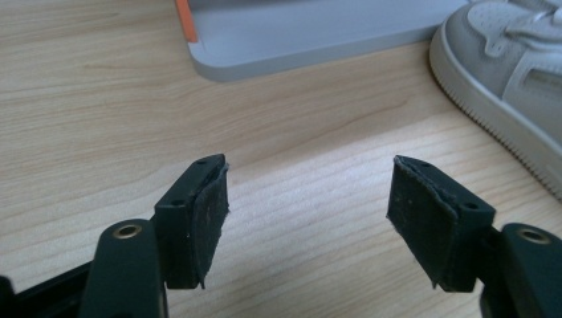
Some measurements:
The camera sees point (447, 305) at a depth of 5 inches.
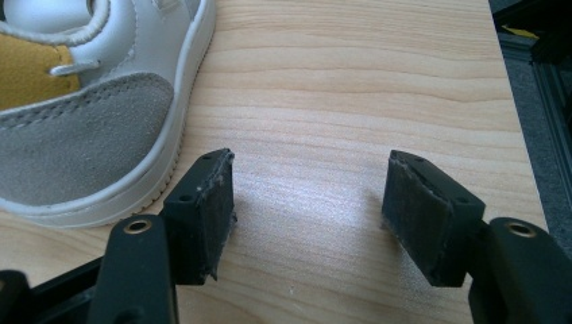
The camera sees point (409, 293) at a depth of 4 inches.
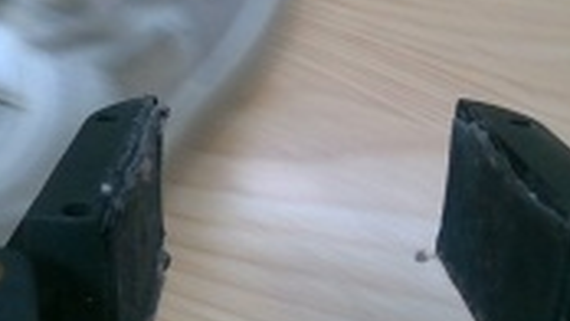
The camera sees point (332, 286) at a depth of 7 inches.
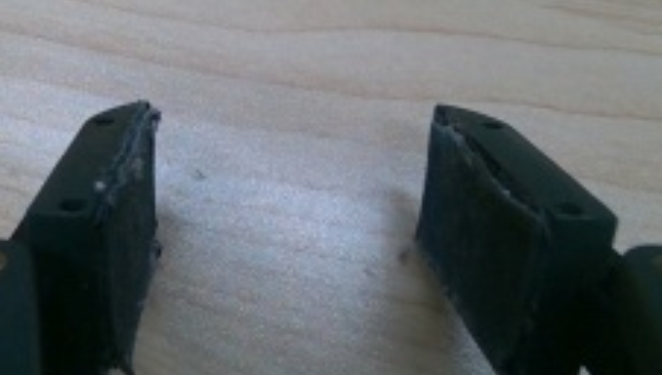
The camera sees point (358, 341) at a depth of 4 inches.
